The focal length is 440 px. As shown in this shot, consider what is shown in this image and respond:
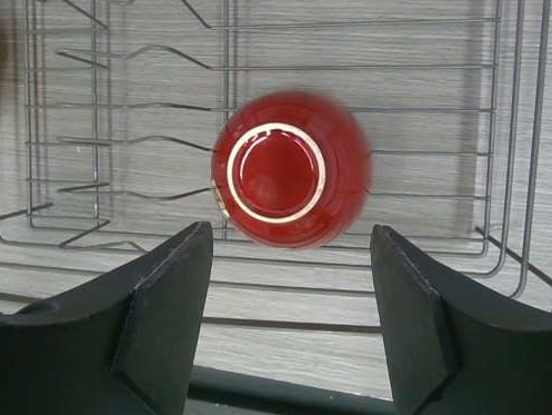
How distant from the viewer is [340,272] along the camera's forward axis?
1.135ft

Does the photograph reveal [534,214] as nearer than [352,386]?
Yes

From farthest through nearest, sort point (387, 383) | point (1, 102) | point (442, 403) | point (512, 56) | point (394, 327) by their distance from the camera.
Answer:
point (1, 102) > point (387, 383) > point (512, 56) > point (394, 327) > point (442, 403)

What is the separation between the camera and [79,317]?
0.068 meters

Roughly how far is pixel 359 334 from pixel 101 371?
1.002ft

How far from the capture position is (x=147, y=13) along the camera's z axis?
34.8cm

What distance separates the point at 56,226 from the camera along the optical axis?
0.394 m

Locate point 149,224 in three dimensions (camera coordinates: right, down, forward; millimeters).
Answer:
(-107, 14, 375)

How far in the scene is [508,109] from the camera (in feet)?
0.993

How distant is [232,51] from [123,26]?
0.096 metres

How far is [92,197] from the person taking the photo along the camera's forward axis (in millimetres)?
382

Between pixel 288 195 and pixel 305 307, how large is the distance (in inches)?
5.33

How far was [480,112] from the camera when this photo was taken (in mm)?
307

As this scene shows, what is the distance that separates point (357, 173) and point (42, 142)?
28.0cm

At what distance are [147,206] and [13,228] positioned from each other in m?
0.134

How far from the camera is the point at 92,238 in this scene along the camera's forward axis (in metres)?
0.388

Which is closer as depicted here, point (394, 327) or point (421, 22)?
point (394, 327)

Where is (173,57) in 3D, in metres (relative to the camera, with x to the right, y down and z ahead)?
(-0.083, -0.121, 0.349)

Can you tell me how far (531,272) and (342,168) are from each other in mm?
176

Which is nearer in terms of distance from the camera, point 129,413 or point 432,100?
point 129,413

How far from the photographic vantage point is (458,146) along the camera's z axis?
0.313m

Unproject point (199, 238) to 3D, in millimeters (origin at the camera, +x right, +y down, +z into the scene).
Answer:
(-23, 9, 131)

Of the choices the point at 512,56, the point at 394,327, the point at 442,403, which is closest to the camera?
the point at 442,403
